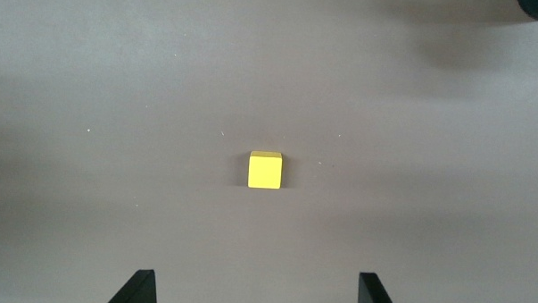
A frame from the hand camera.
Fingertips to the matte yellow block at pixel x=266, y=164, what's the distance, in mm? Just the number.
369
